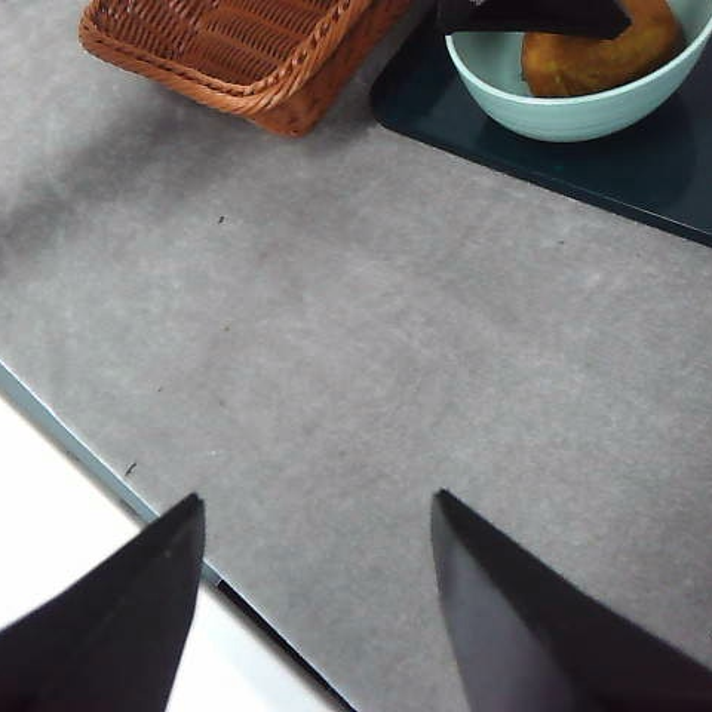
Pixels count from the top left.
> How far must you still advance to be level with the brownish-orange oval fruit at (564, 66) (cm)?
24.1 cm
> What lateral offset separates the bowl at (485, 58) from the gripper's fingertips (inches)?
3.5 in right
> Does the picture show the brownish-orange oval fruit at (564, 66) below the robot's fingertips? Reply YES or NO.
NO
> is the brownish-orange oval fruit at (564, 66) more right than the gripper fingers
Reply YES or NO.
YES
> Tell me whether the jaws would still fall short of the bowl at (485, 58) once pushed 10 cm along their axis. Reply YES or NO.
YES
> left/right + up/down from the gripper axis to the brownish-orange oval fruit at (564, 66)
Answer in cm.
11.7 cm right; 8.4 cm up
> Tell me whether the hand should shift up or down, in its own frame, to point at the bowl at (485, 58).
up
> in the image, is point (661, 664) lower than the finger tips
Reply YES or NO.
YES
